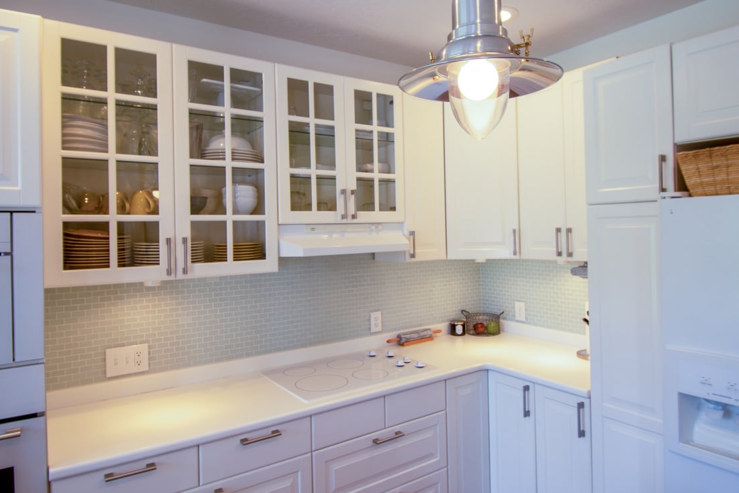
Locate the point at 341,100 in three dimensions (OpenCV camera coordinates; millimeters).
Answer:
(-135, -717, 2252)

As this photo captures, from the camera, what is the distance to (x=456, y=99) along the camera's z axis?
1135 mm

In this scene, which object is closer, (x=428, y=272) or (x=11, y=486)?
(x=11, y=486)

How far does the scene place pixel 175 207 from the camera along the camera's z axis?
1.84 meters

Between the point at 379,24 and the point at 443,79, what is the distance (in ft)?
4.05

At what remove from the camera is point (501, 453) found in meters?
2.37

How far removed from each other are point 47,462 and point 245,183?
1.19 metres

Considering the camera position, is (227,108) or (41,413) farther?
(227,108)

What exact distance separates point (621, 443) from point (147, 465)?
1.77 m

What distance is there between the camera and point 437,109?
8.54 feet

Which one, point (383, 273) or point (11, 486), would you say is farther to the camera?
point (383, 273)

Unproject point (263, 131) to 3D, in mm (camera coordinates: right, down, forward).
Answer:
(-467, -508, 2042)

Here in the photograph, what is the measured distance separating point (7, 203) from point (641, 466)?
234 centimetres

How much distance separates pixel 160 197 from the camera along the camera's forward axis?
5.94 ft

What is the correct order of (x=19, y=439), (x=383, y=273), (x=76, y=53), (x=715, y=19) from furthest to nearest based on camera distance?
(x=383, y=273) > (x=715, y=19) > (x=76, y=53) > (x=19, y=439)

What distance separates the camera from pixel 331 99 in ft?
7.32

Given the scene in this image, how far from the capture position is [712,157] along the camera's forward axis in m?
1.47

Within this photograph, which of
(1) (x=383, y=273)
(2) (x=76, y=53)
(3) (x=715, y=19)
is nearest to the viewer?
(2) (x=76, y=53)

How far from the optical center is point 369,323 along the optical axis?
2.73 m

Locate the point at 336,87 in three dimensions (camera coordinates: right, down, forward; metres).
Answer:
(-0.16, -0.77, 2.24)

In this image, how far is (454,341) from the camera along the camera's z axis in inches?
112

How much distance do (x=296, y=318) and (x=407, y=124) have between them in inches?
47.3

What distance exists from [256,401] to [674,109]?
77.0 inches
